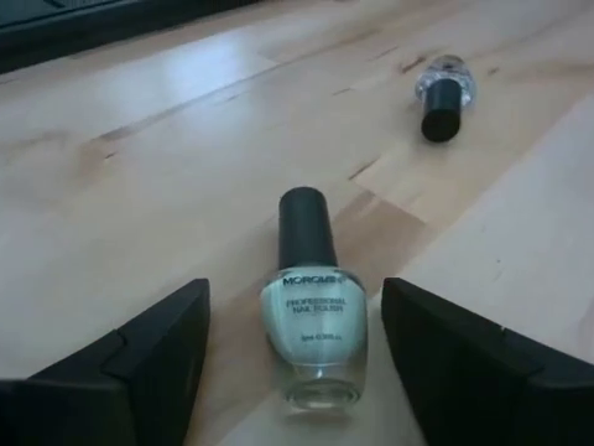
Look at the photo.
Which is at less depth: pixel (290, 278) or pixel (142, 245)?
Answer: pixel (290, 278)
Is pixel (522, 304) in front of pixel (308, 109), as seen from the camera?
Answer: yes
I'd like to know the distance between pixel (142, 245) and pixel (308, 109). Answer in mm. No need to be exact.
Answer: ~108 millimeters
What is the distance between pixel (298, 383) and pixel (521, 65), measured point to point? Answer in mm. No need to be exact.
Answer: ~241 millimeters
distance from camera to pixel (298, 383)? Answer in mm. No need to be exact.
Answer: ~76 millimeters
the depth at pixel (521, 65)? Answer in mm. No need to be exact.
Answer: ~241 millimeters
More than 200 millimeters between the camera and pixel (193, 306)?
Answer: no
Determine the distance from pixel (193, 306) to pixel (290, 278). Answer in mm. No need to be exact.
Answer: ~24 millimeters
